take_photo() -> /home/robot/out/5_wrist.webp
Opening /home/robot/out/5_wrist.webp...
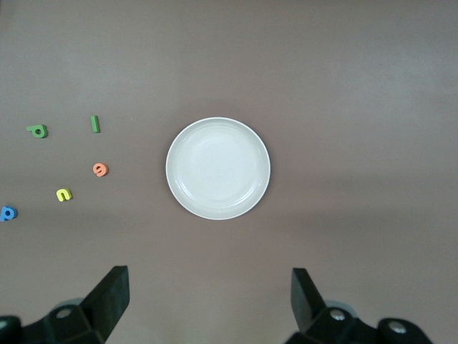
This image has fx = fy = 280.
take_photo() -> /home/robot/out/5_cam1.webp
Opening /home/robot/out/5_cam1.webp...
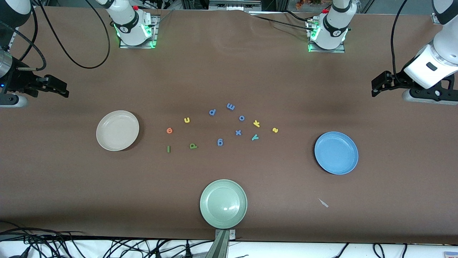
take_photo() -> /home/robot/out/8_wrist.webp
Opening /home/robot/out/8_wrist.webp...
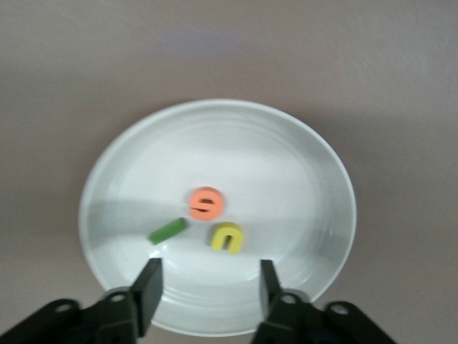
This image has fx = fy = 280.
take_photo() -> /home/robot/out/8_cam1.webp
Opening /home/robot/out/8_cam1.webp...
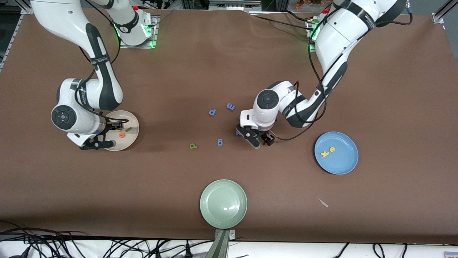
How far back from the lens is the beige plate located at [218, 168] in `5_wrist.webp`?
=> 54.4 cm.
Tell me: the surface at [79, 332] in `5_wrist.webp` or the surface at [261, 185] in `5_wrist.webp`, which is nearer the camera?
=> The surface at [79, 332] in `5_wrist.webp`.
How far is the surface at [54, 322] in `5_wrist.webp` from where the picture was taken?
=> 10.0 cm.
